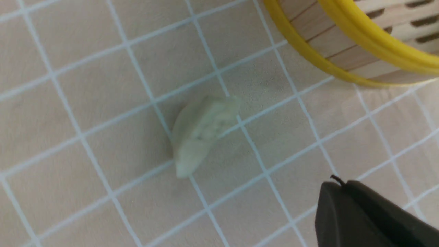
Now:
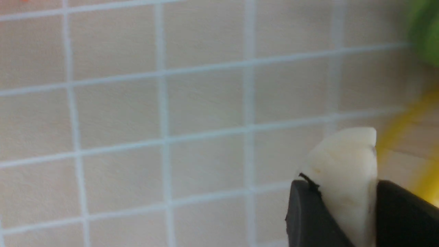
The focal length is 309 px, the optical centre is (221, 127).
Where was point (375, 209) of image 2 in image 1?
on the gripper
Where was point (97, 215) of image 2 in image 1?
[28, 10]
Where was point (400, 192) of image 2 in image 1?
on the gripper
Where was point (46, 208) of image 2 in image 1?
out of view
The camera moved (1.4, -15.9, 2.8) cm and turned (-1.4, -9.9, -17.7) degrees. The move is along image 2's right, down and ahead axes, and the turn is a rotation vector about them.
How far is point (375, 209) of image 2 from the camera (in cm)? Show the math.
In image 1: it moves with the camera, so can't triangulate
Estimated depth ≈ 11.0 cm
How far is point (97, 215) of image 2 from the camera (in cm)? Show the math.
In image 1: (28, 10)
Lens distortion: small
Corrected for the turn = (28, 10) rotated by (1.4, 9.9, 17.7) degrees = (135, -31)
Disparity in y = -31 - 215 = -246 px
Pixels from centre = -31 - 127 = -158 px
Depth = (focal length × move down - pixels from centre × move ahead) / disparity = (309 × (-15.9) - (-158) × 2.8) / (-246) = (-4913.1 - (-442.4)) / (-246) = -4470.7 / (-246) = 18.2 cm
